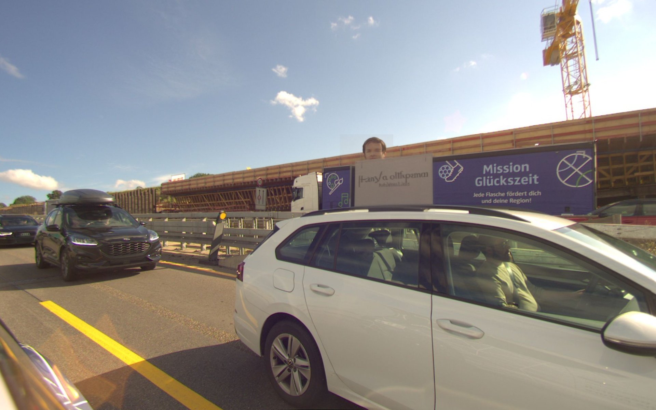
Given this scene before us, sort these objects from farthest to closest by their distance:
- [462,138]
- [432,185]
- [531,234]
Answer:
[462,138], [432,185], [531,234]

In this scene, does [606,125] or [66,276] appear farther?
[606,125]

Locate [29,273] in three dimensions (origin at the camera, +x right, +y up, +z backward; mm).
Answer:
(-7218, -1672, -8398)

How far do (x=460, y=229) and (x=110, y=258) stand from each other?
25.4ft

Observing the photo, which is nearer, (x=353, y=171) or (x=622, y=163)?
(x=622, y=163)

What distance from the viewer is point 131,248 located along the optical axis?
7866 millimetres

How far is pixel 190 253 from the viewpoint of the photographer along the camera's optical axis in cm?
1122

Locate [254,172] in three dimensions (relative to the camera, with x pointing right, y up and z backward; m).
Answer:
(-6.89, 3.07, -34.44)

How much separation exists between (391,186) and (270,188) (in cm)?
2071

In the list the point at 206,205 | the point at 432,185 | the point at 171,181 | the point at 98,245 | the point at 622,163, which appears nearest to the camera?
the point at 98,245

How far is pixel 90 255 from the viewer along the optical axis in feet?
23.2

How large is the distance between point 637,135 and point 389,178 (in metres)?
12.0

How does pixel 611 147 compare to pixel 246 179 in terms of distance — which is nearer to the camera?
pixel 611 147

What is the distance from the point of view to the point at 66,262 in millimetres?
7259

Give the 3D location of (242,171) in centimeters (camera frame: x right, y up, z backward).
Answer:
(-838, 329, -3564)

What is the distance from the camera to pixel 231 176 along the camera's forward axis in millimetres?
36906

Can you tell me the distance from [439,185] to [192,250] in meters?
11.6

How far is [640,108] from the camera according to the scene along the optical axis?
54.0 feet

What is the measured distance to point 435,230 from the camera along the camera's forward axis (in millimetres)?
2163

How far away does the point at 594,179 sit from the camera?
13025mm

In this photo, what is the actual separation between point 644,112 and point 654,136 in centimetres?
145

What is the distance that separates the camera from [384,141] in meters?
25.3

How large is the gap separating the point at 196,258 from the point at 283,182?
22.5 m
